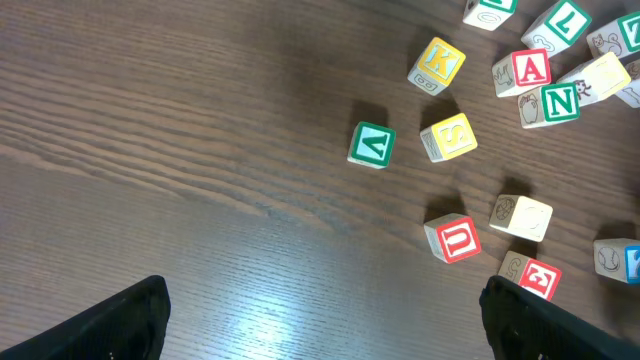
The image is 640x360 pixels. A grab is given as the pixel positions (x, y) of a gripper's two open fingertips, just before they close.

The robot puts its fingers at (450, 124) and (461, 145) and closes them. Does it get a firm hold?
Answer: No

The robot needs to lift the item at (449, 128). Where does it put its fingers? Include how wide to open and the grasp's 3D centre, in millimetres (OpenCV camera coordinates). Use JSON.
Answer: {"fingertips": [[425, 113], [459, 168]], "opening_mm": 56, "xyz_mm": [104, -35, 281]}

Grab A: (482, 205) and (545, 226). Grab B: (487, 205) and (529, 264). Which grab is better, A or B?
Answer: A

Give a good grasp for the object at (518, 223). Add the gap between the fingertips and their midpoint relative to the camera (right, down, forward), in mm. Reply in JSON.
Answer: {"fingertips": [[497, 183], [538, 242]], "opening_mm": 64, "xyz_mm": [170, 28, 281]}

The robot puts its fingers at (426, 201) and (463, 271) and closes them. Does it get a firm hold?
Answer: Yes

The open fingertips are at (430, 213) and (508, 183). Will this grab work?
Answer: No

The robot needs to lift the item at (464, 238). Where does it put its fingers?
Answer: [[417, 244], [475, 224]]

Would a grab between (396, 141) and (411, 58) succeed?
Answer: No

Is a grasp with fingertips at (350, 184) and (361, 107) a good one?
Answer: Yes

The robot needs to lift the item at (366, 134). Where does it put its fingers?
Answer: [[338, 140], [398, 156]]

